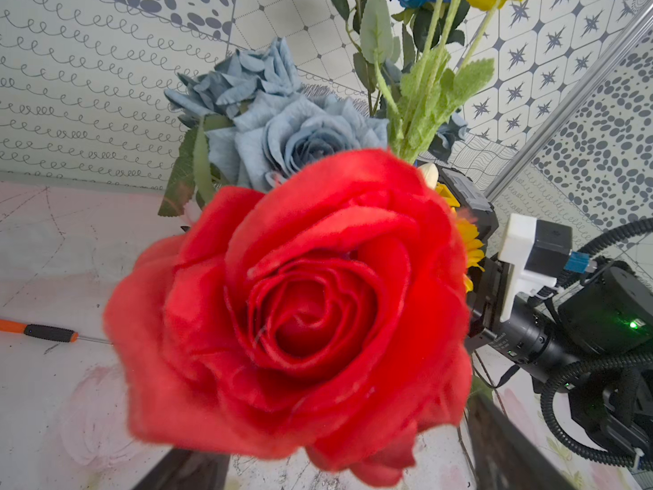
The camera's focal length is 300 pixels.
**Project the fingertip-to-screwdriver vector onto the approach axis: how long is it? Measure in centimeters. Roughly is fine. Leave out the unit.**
19

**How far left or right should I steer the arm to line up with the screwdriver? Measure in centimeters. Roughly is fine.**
35 left

